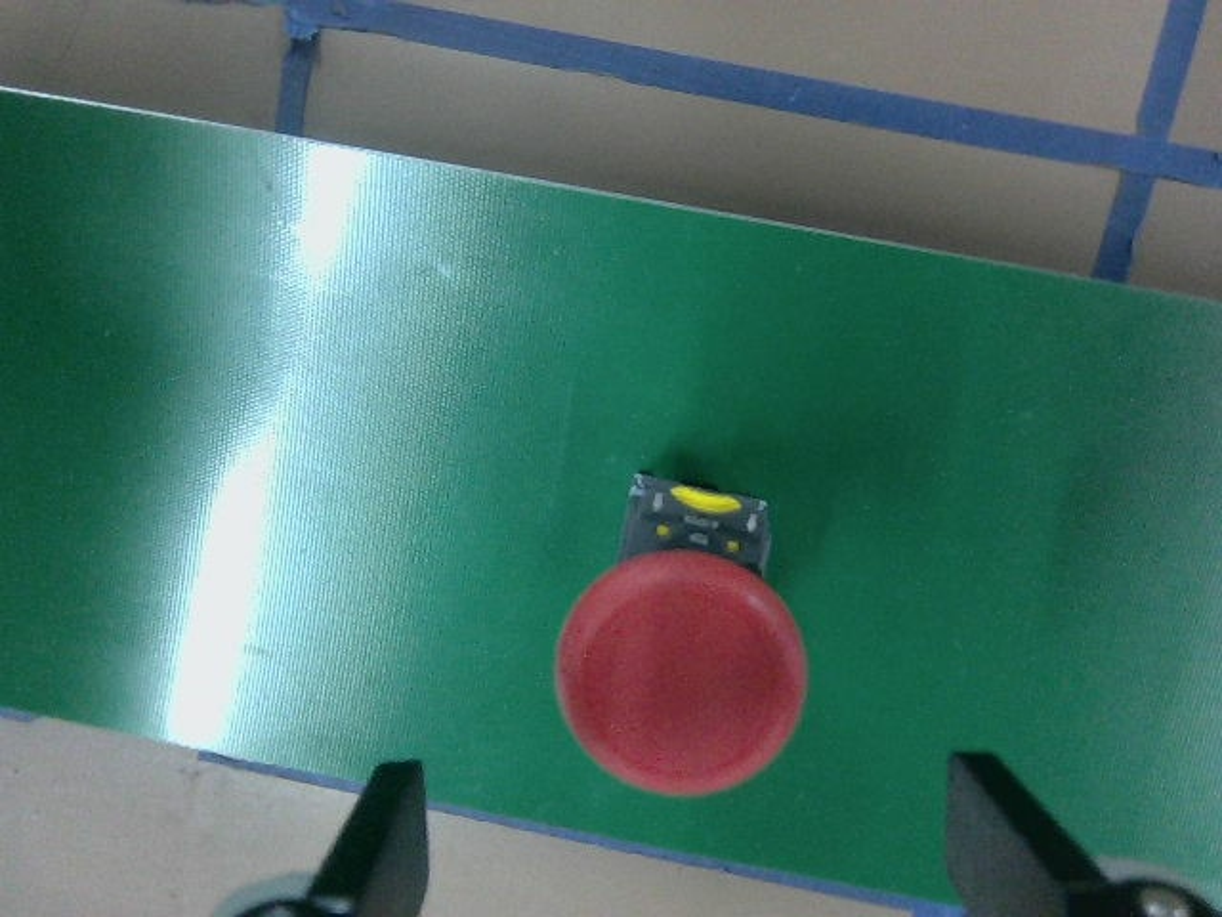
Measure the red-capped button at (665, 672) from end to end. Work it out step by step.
Real span: about 4.9 cm
Endpoints: (556, 672), (806, 672)
Span in pixels = 806 - 556 = 250 px
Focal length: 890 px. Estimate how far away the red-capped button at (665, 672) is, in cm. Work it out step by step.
Distance = focal length * real span / span in pixels = 890 * 4.9 / 250 = 17.4 cm
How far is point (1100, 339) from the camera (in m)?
0.193
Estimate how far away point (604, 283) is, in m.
0.199
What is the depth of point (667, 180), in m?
0.261
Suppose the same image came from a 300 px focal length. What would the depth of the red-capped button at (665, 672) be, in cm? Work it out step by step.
Distance = focal length * real span / span in pixels = 300 * 4.9 / 250 = 5.9 cm
